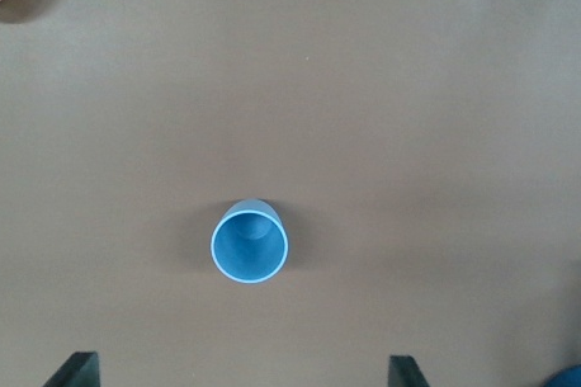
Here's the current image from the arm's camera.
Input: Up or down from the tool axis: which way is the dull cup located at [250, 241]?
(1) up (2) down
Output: 2
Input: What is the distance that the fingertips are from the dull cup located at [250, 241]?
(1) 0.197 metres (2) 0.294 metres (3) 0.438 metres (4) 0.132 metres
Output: 3
